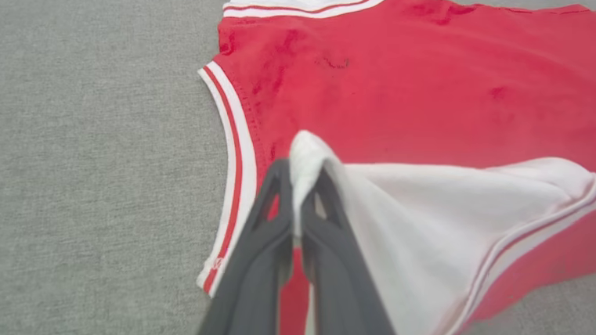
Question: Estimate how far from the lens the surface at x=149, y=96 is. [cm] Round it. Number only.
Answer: 25

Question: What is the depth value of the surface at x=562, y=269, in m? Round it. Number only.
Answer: 0.21

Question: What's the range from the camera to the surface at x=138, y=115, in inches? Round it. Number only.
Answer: 10

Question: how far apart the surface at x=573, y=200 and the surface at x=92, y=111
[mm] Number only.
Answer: 269

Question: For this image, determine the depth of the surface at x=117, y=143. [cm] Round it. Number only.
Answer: 23

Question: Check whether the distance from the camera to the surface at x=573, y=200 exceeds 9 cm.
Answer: Yes

